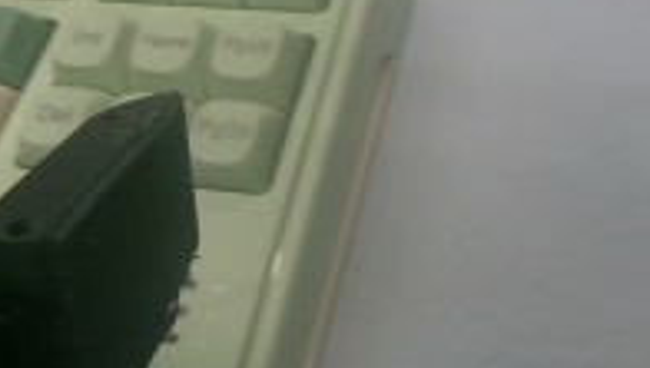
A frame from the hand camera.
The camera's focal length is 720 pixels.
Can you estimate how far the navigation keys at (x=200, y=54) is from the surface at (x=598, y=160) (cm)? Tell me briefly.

distance from the surface at (x=598, y=160) to the navigation keys at (x=200, y=54) is roughly 9.1 cm

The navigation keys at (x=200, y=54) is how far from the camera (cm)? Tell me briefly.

The depth of the navigation keys at (x=200, y=54) is 15.3 cm.

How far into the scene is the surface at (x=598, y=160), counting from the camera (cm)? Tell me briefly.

From the lens, the surface at (x=598, y=160) is about 16.0 cm away.

